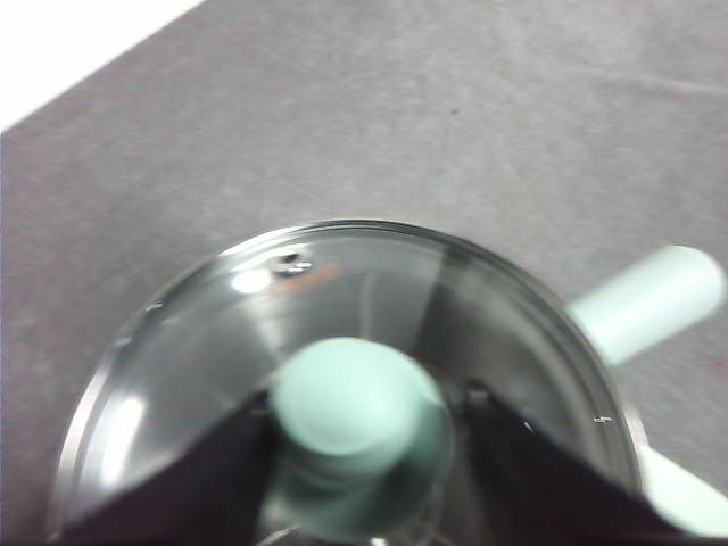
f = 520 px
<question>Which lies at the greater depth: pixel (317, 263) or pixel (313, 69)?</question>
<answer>Pixel (313, 69) is farther.</answer>
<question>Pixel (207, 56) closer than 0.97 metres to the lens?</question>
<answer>Yep.</answer>
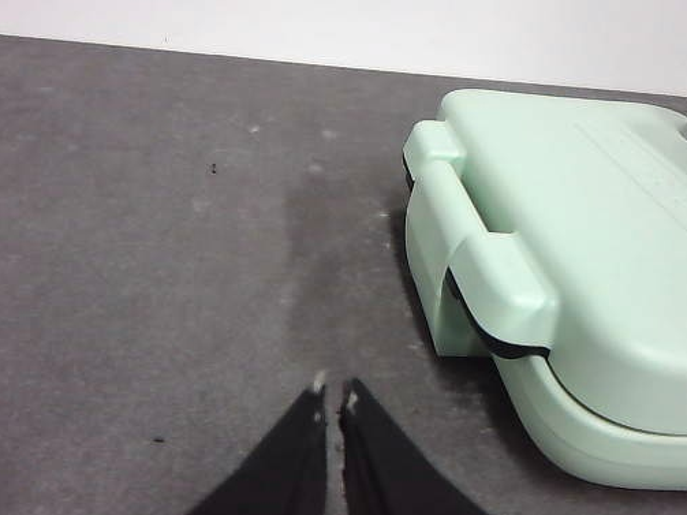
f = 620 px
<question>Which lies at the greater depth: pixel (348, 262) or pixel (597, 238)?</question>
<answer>Pixel (348, 262) is farther.</answer>
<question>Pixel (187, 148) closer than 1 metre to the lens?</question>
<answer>Yep.</answer>
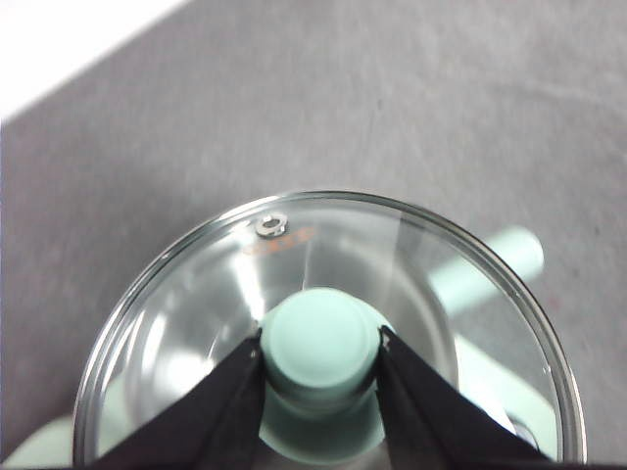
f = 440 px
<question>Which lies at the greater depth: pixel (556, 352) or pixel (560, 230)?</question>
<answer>Pixel (560, 230) is farther.</answer>
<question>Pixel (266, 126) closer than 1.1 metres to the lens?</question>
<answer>Yep.</answer>
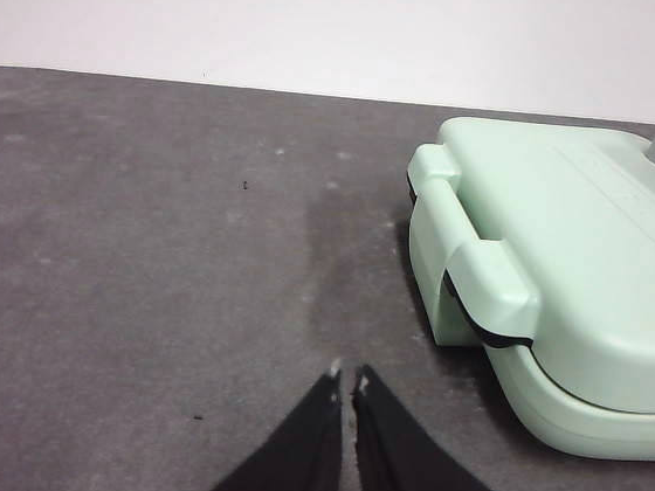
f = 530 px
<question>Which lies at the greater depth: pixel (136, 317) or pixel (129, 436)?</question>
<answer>Pixel (136, 317) is farther.</answer>
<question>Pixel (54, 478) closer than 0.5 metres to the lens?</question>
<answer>Yep.</answer>
